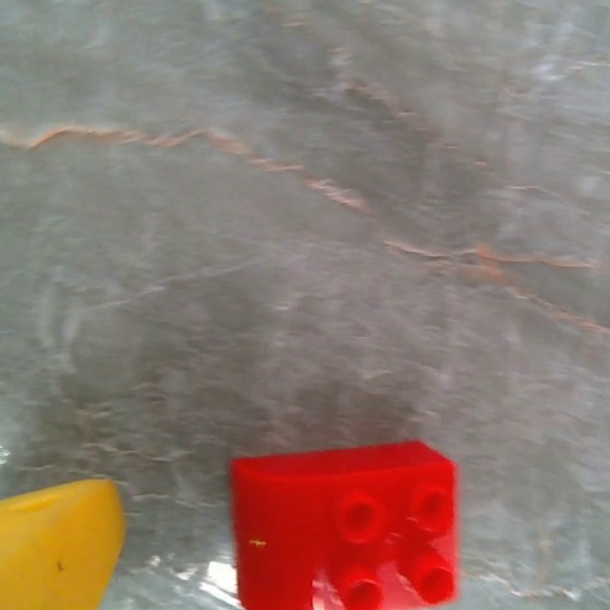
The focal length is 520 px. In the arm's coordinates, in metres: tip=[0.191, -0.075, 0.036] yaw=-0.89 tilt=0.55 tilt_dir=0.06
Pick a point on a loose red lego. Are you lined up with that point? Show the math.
Loose red lego: at (342, 529)
Where the gripper would land: (348, 482)
Gap right in the picture ≈ -0.002 m
Gap up in the picture ≈ -0.009 m
Picture right, in the arm's axes = (cos(yaw), sin(yaw)) = (cos(-0.89), sin(-0.89)) = (0.629, -0.777)
Picture up, in the arm's axes = (-sin(yaw), cos(yaw)) = (0.777, 0.629)
Move = gap right · picture right + gap up · picture up = -0.002 · (0.629, -0.777) + (-0.009) · (0.777, 0.629) = (-0.008, -0.004) m
New position = tip + move = (0.191, -0.075) + (-0.008, -0.004) = (0.183, -0.079) m
Length of the move = √((-0.008)² + (-0.004)²) = 0.009 m
Lined up (within 0.02 m)? 0.009 < 0.02, so yes
